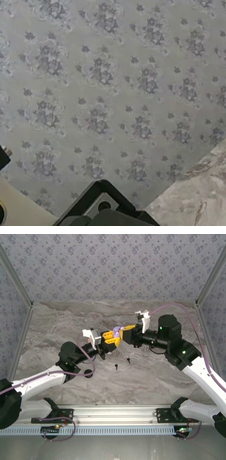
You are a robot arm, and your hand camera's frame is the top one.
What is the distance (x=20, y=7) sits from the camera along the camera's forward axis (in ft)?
2.241

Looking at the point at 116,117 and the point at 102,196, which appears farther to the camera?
the point at 116,117

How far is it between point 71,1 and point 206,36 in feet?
0.835

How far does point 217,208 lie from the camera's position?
637mm

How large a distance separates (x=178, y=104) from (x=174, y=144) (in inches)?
3.21

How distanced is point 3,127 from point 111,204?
0.552 metres

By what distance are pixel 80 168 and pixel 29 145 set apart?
0.320 feet

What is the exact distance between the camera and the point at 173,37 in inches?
30.31

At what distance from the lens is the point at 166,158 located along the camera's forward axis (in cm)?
82.4

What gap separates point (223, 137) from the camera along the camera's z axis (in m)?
0.856

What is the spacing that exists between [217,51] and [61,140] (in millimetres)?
337

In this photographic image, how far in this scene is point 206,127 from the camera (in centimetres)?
83.7

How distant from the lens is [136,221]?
14.5 cm

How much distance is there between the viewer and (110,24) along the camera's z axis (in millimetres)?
729

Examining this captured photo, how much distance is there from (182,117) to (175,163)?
0.313 ft

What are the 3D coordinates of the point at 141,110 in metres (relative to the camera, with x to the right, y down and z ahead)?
(0.054, -0.004, 0.784)

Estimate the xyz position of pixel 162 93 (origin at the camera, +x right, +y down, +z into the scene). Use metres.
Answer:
(0.094, -0.037, 0.789)

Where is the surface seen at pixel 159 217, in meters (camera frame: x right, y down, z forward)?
(0.079, 0.181, 0.707)

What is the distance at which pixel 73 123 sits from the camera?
74.8cm
